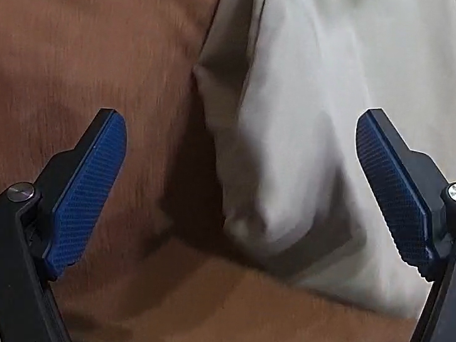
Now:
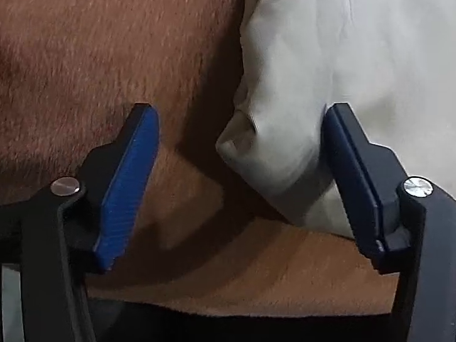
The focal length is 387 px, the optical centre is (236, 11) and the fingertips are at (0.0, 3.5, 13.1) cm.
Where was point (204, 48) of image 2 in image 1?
[158, 168]
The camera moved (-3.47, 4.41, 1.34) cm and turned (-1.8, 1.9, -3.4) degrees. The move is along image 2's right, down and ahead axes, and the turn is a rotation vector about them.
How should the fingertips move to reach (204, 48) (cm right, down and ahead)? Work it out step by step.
Same point in image 1: (158, 168)
Lens distortion: too large to triangulate
Depth ≈ 14.7 cm
Right of the camera = (x - centre x) · depth / focal length = (204 - 236) · 14.7 / 387 = -1.2 cm
Down from the camera = (y - centre y) · depth / focal length = (48 - 11) · 14.7 / 387 = 1.4 cm
From the fingertips = (right, down, depth) - fingertips = (-1.2, 1.4, 14.7) - (0.0, 3.5, 13.1) = (-1.2, -2.1, 1.6) cm
Would the fingertips close on that exact spot? no
